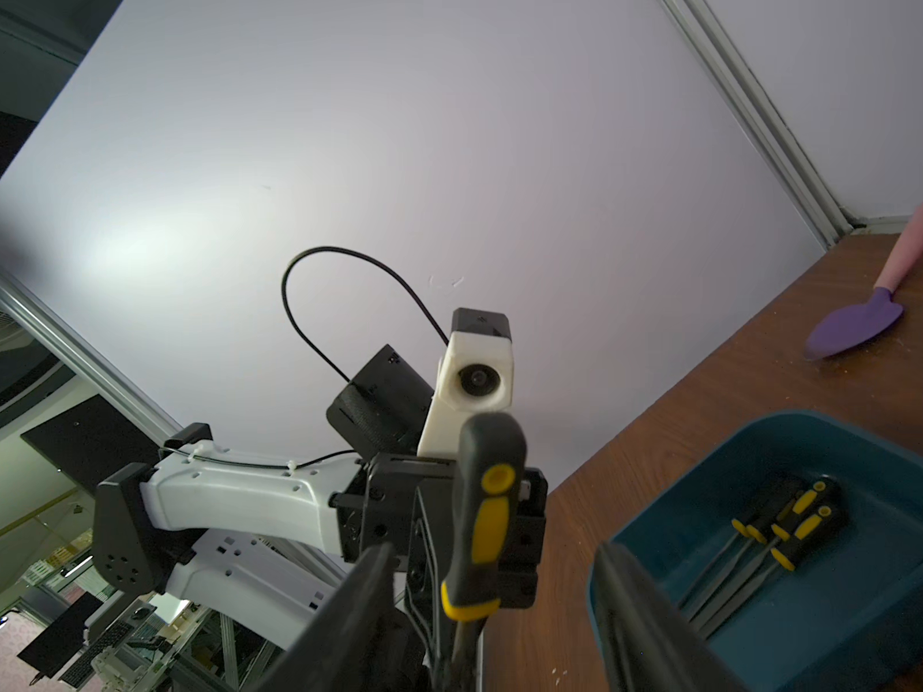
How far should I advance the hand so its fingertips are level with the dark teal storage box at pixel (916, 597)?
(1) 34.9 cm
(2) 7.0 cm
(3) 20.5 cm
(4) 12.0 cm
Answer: 2
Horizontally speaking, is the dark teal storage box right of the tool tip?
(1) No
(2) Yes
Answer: 2
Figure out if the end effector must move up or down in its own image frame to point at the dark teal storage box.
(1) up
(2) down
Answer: 2
